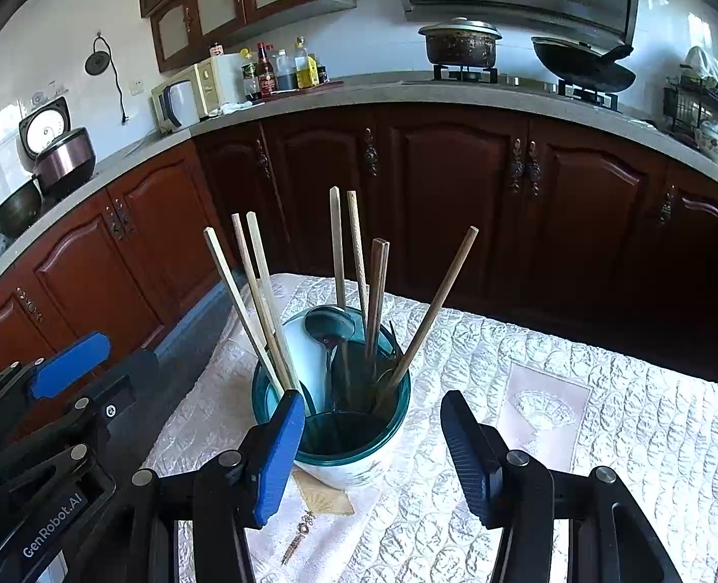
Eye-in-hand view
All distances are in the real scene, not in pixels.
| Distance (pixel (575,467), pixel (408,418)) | 19.3 cm |
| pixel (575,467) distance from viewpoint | 22.3 cm |
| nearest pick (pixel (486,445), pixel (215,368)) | pixel (486,445) |
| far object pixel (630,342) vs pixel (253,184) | pixel (253,184) |
